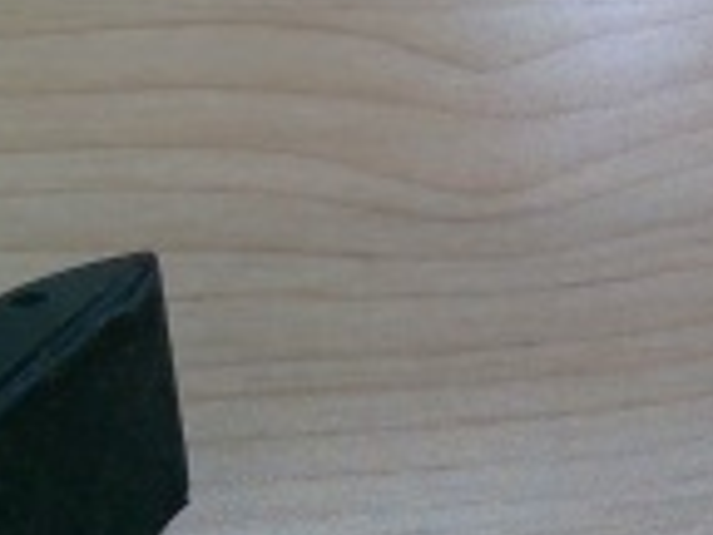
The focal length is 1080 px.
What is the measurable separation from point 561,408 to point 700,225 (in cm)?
3.6

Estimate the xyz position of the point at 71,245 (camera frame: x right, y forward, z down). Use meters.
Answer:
(-0.034, 0.146, -0.003)

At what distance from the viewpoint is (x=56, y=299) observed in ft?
0.30

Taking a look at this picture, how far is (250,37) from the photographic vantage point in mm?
168

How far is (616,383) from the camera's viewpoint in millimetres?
128

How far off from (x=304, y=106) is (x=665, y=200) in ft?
0.17

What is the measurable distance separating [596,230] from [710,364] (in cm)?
2.5

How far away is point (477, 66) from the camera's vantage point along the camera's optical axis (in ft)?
0.53

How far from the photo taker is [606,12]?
169mm

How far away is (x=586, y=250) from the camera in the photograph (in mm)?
140

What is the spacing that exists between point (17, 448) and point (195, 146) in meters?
0.08

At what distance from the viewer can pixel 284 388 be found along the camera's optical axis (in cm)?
13.1

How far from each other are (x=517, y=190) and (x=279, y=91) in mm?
38

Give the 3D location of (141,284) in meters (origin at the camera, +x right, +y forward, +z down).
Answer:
(-0.017, 0.093, 0.001)

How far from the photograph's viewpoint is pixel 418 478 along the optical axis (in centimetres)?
12.2

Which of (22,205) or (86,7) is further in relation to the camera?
(86,7)

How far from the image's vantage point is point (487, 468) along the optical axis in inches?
4.81

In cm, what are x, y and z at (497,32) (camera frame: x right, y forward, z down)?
(2.2, 16.7, -3.7)

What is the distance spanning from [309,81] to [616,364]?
63 millimetres
